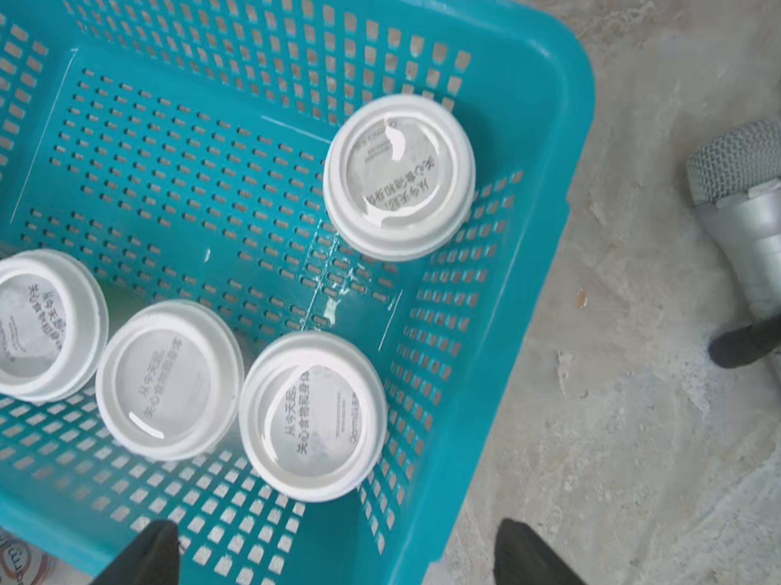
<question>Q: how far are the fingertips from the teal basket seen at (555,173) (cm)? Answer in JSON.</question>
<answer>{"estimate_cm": 14.5}</answer>
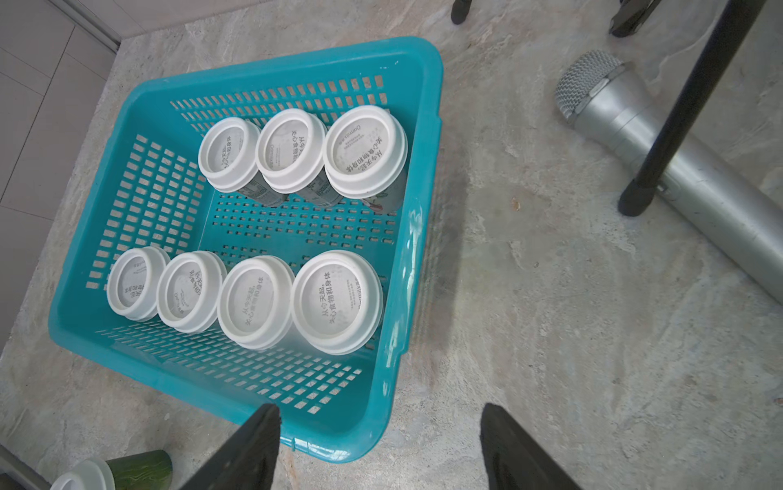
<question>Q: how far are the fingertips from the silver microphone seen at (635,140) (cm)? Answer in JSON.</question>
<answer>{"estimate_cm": 25.5}</answer>
